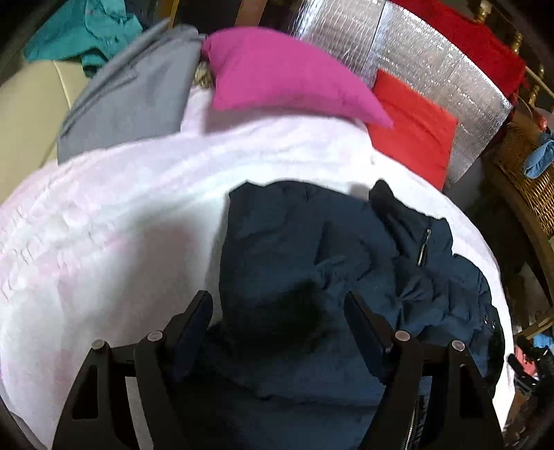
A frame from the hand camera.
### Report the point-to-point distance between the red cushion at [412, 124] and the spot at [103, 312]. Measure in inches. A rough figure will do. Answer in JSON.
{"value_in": 33}

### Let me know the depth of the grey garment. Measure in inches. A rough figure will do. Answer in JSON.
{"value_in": 9}

